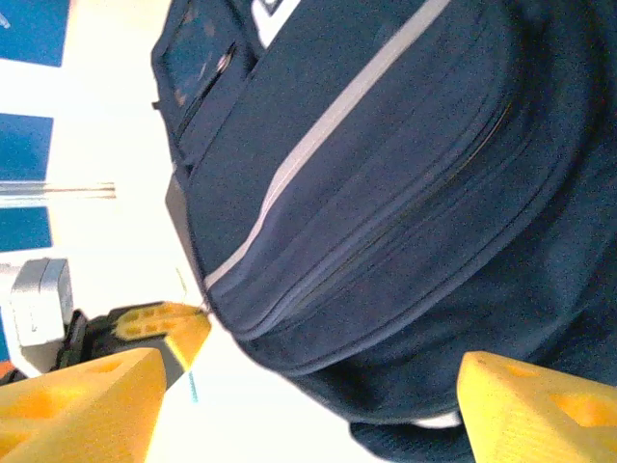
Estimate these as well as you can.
Of the spot at pixel (119, 183) and the spot at pixel (402, 134), which one is farther from the camera? Reply in plain English. Looks like the spot at pixel (119, 183).
What's the camera depth reading for the spot at pixel (24, 310)? Reply in plain English. It's about 22.0 cm away.
Between the spot at pixel (293, 271) and the spot at pixel (145, 155), what's closest to the camera? Reply in plain English. The spot at pixel (293, 271) sits closer.
Distance of the spot at pixel (145, 155) relative to the spot at pixel (24, 310)? Reply in plain English. 50.7 cm or so.
